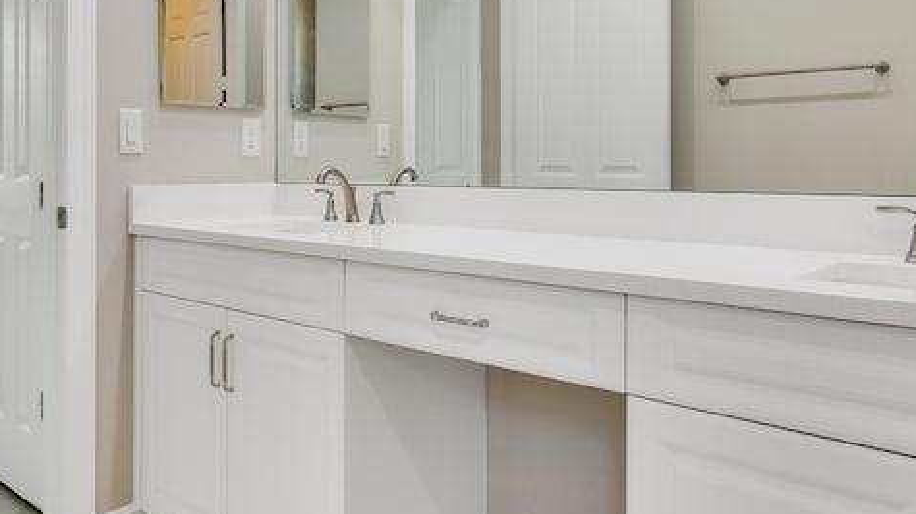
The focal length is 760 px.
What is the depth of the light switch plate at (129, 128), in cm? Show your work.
Edges: (131, 108), (130, 154)
Real span ≈ 12.4 cm
Span in the image = √((131 - 130)² + (154 - 108)²) = 46 px
Distance = focal length · real span / span in the image = 760 · 12.4 / 46 = 204.9 cm
